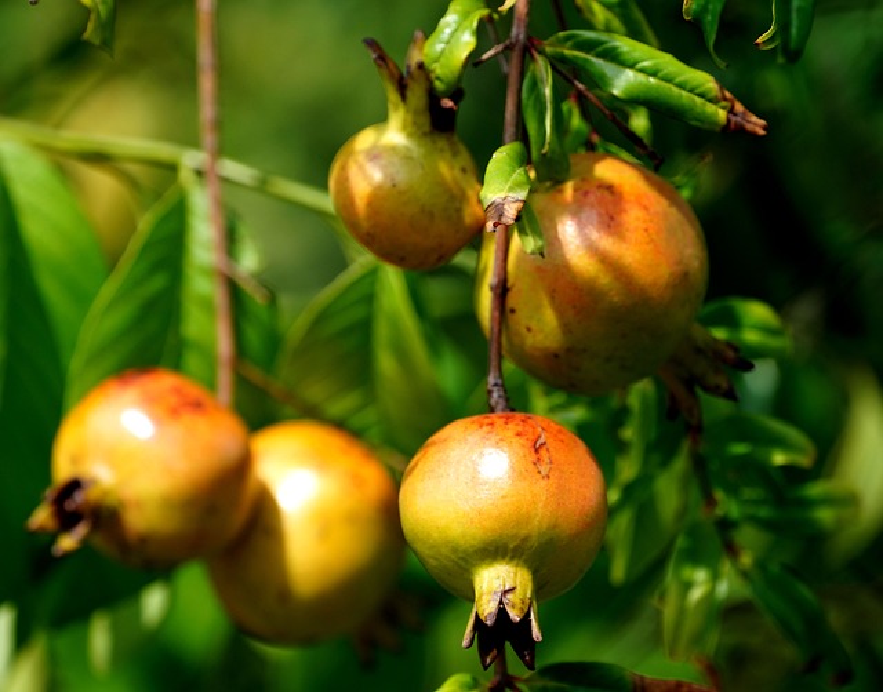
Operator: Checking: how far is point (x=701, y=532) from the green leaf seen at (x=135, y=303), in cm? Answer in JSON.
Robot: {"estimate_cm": 23.4}
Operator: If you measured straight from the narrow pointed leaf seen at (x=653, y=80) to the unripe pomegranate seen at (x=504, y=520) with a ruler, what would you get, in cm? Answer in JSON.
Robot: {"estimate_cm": 12.8}
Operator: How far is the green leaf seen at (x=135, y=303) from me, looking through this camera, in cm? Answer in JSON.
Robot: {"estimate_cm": 78.0}
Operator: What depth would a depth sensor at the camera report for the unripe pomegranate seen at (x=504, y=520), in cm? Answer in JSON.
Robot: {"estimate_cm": 52.5}
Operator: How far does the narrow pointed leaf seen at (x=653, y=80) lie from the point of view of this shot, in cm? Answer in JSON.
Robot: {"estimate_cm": 56.1}
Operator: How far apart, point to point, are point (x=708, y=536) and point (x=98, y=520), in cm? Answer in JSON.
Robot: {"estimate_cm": 20.1}
